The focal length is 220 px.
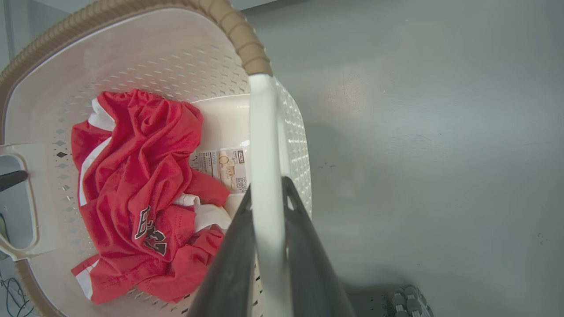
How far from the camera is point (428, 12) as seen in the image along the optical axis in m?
0.336

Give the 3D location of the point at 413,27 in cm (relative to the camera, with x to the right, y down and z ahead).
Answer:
(21.2, -24.0, 34.7)

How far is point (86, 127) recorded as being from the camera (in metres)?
0.219

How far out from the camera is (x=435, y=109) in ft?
1.162

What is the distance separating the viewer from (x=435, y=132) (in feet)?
1.180

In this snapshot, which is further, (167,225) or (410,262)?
(410,262)

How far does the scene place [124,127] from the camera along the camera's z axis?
0.666ft

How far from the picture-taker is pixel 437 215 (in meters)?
0.369

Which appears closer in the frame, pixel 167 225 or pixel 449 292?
pixel 167 225

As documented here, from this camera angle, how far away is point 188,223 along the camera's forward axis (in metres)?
0.210

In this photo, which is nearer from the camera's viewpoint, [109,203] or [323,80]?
[109,203]

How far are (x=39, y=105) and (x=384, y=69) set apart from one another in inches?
18.06

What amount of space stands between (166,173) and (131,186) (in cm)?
3.0

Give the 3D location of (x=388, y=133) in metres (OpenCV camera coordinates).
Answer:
(0.189, -0.074, 0.387)

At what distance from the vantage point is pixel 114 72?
0.200 metres

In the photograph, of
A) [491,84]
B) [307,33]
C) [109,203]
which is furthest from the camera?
[307,33]

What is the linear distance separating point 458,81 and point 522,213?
0.228 m

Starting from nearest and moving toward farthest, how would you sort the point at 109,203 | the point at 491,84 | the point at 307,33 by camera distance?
1. the point at 109,203
2. the point at 491,84
3. the point at 307,33

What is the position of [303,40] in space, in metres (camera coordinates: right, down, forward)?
(0.040, -0.251, 0.403)

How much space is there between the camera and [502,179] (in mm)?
327

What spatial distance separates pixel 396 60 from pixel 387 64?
0.015 meters

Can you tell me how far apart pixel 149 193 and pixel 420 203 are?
404 millimetres

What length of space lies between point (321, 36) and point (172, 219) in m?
0.390
